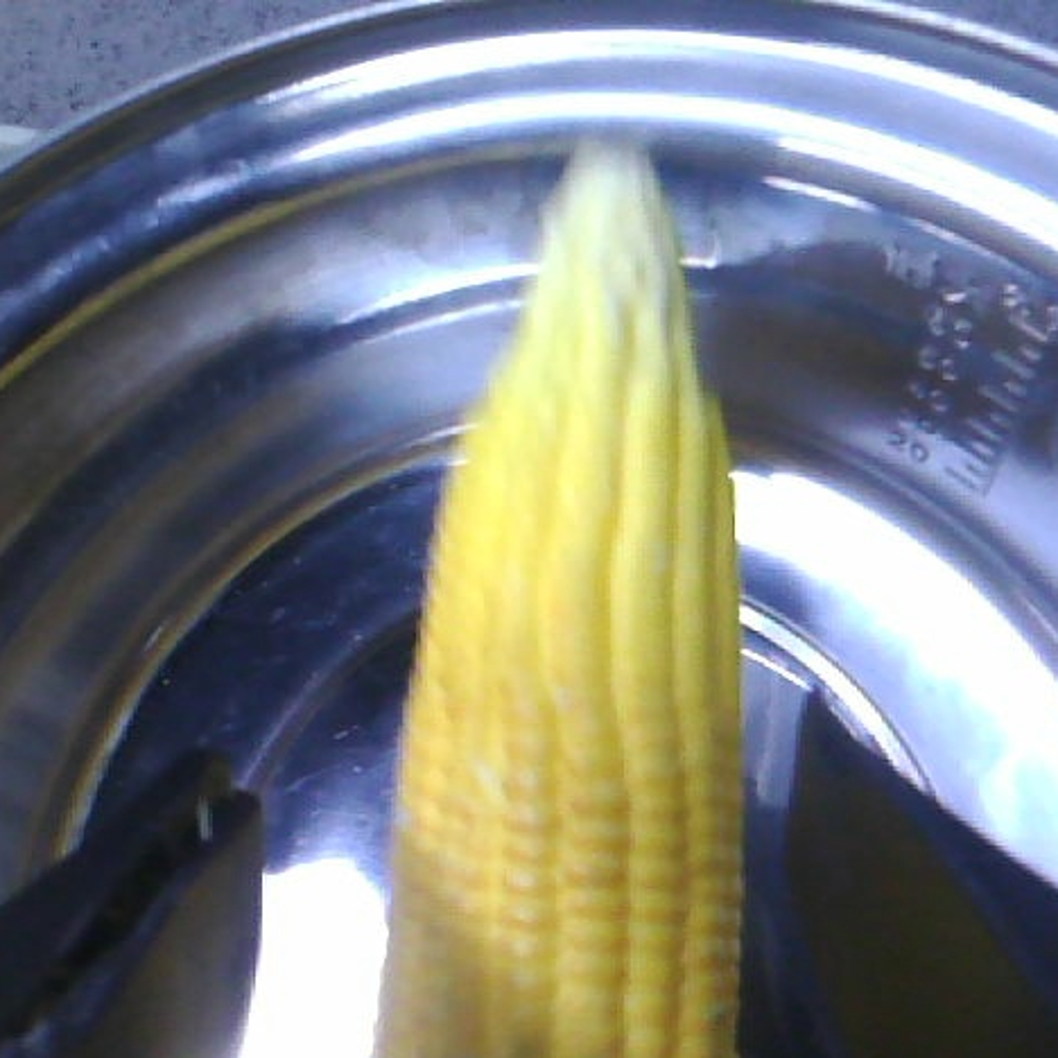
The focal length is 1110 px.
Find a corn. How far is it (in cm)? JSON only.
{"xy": [570, 837], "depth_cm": 11.5}
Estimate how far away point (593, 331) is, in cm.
13.1
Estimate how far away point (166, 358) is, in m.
0.167
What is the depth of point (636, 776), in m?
0.117
